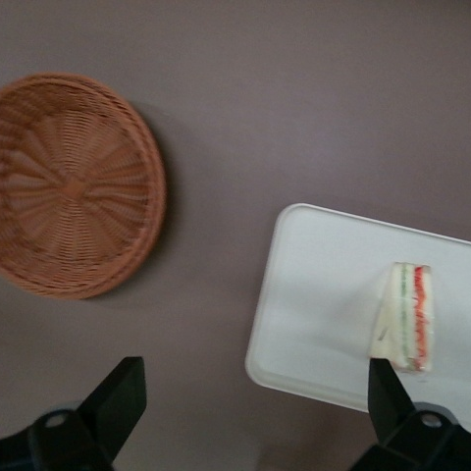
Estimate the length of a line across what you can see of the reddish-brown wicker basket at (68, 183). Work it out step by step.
Actual span ≈ 28.8 cm
Edge pixels: (68, 74), (68, 297)
Span in pixels = 297 − 74 = 223 px
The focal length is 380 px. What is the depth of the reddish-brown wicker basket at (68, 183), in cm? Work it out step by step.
Distance = focal length × actual span / span in pixels = 380 × 28.8 / 223 = 49.1 cm
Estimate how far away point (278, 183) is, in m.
0.520
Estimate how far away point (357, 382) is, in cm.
53.5
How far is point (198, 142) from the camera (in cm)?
52.3
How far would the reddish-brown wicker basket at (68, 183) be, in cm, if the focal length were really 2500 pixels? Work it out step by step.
Distance = focal length × actual span / span in pixels = 2500 × 28.8 / 223 = 322.9 cm
